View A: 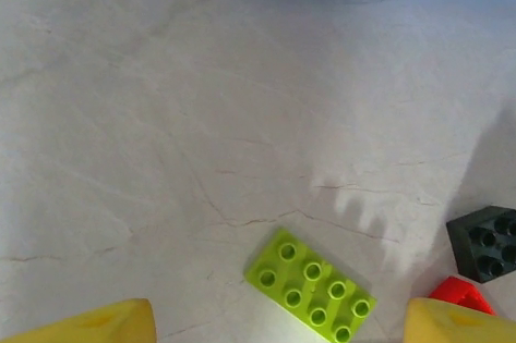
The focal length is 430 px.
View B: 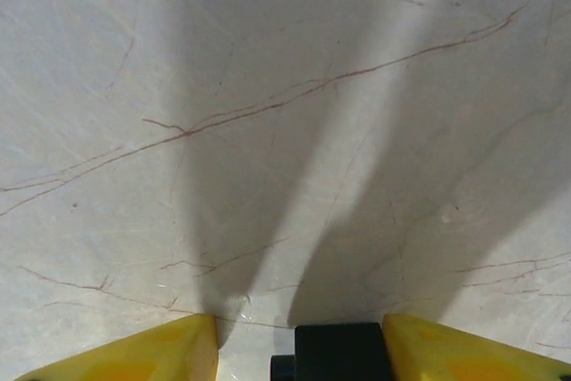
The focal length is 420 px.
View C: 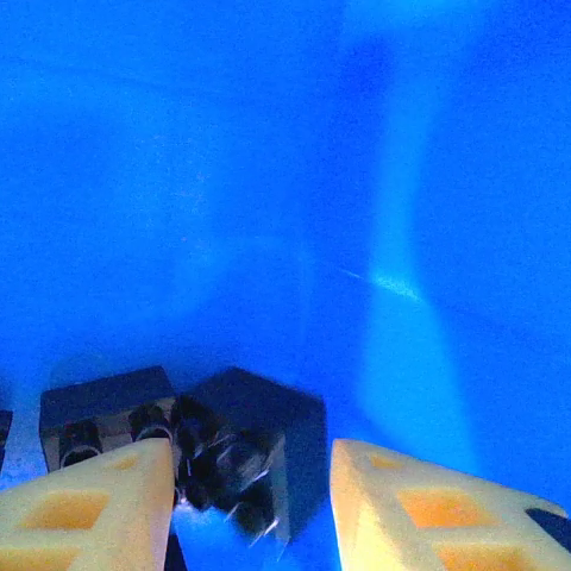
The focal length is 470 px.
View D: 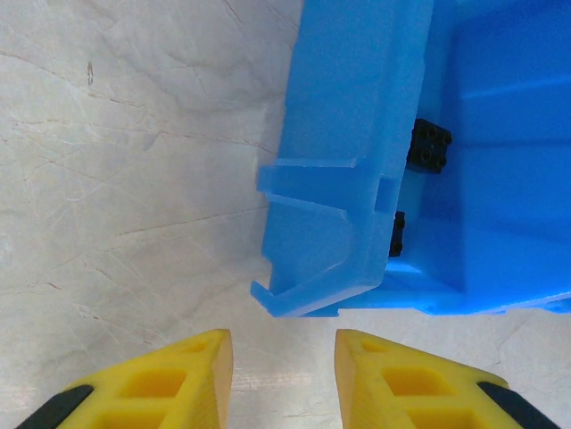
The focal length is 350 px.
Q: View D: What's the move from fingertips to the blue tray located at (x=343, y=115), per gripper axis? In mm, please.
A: You'd move 25 millimeters right, 46 millimeters up and 79 millimeters forward.
